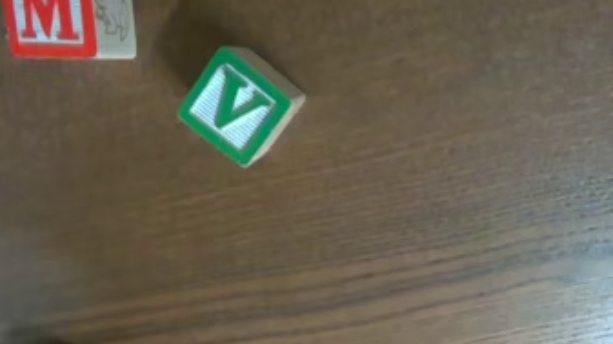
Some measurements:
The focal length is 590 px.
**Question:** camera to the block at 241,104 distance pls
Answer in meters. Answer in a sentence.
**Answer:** Looking through the camera, the block at 241,104 is about 0.202 m away.

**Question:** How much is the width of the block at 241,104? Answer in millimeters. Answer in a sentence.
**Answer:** The width of the block at 241,104 is 32 mm.

